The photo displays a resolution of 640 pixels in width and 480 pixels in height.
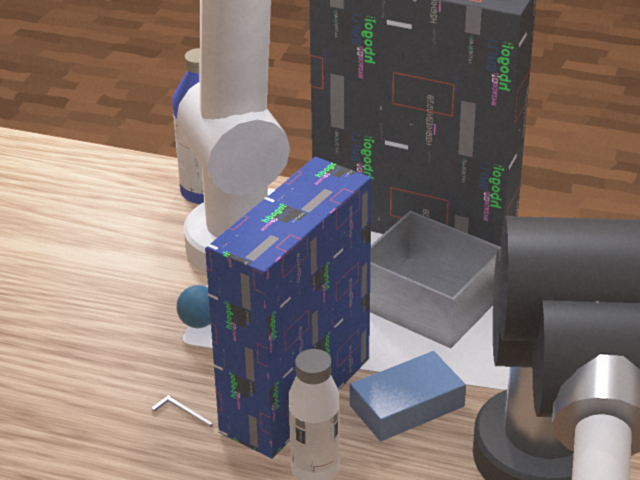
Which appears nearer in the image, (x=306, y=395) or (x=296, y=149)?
(x=306, y=395)

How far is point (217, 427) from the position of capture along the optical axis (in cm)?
135.0

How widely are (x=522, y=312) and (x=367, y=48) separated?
44.1 centimetres

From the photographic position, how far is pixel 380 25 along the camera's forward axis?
1429mm

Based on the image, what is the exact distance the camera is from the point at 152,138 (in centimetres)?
315.9

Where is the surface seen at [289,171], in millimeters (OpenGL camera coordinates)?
(-63, 143, -3053)

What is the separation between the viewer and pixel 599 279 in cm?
108.9

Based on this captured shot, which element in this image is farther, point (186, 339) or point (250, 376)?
point (186, 339)

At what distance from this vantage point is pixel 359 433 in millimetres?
1342

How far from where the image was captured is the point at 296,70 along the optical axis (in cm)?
338.0

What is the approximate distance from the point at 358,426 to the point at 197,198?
392 millimetres

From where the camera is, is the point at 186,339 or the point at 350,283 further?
the point at 186,339

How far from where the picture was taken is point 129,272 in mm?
1535

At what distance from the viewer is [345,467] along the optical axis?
1308mm

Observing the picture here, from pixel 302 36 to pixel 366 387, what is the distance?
7.380ft

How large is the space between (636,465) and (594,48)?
7.430 ft

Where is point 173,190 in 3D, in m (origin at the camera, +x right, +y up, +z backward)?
(-0.165, 0.056, -1.653)
